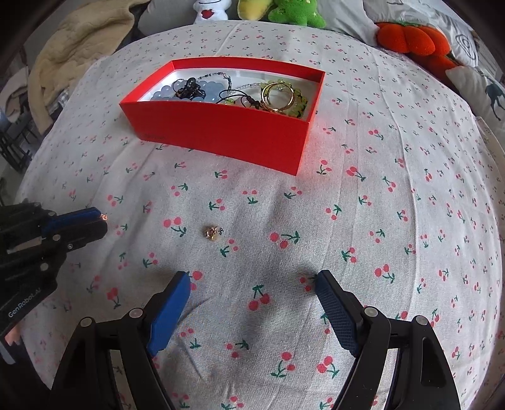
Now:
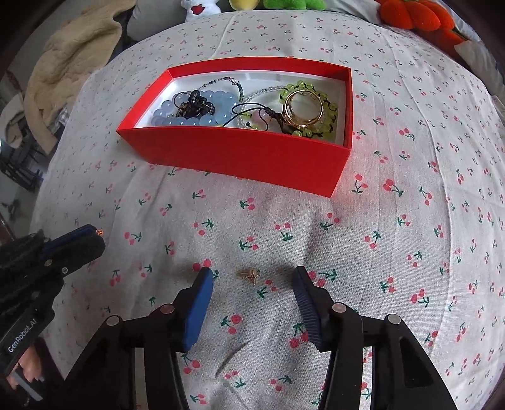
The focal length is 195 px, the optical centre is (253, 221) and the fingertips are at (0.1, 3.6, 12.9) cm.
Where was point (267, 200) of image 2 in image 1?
[239, 172]
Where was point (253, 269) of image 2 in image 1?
[218, 227]
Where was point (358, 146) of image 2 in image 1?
[327, 139]
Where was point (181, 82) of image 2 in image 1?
[181, 73]
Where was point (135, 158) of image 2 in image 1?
[129, 133]
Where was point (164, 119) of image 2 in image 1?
[162, 99]
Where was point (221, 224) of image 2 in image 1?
[195, 188]
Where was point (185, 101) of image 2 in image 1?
[182, 87]
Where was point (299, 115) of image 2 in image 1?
[274, 104]
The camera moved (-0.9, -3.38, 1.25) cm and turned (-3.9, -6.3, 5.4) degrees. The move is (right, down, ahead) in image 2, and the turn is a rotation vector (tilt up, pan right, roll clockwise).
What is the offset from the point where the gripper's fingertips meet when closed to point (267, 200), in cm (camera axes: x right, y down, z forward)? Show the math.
Match in image 1: (239, 172)
Lens distortion: small
With the camera's turn undone = (239, 172) rotated by (3.9, 6.3, -5.4) degrees = (255, 158)
Disparity in y = 158 - 200 = -42 px
Pixels from centre = 158 - 221 = -63 px
Depth = (focal length × move down - pixels from centre × move ahead) / disparity = (195 × (-3.38) - (-63) × 1.25) / (-42) = (-659.1 - (-78.75)) / (-42) = -580.35 / (-42) = 13.8 cm
Right of the camera = (x - centre x) × depth / focal length = (267 - 253) × 13.8 / 195 = 1.0 cm
Down from the camera = (y - centre y) × depth / focal length = (200 - 221) × 13.8 / 195 = -1.5 cm
Offset = (right, down, depth) - fingertips = (1.0, -1.5, 13.8) - (0.1, 3.6, 12.9) = (0.9, -5.1, 0.9) cm
Between the fingers? no
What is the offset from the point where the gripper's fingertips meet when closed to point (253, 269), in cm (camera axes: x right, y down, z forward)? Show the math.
Match in image 1: (218, 227)
Lens distortion: small
With the camera's turn undone = (218, 227) rotated by (3.9, 6.3, -5.4) degrees = (240, 216)
Disparity in y = 216 - 269 = -53 px
Pixels from centre = 216 - 221 = -5 px
Depth = (focal length × move down - pixels from centre × move ahead) / disparity = (195 × (-3.38) - (-5) × 1.25) / (-53) = (-659.1 - (-6.25)) / (-53) = -652.85 / (-53) = 12.3 cm
Right of the camera = (x - centre x) × depth / focal length = (253 - 253) × 12.3 / 195 = 0.0 cm
Down from the camera = (y - centre y) × depth / focal length = (269 - 221) × 12.3 / 195 = 3.0 cm
Offset = (right, down, depth) - fingertips = (0.0, 3.0, 12.3) - (0.1, 3.6, 12.9) = (-0.1, -0.6, -0.6) cm
Between the fingers? yes
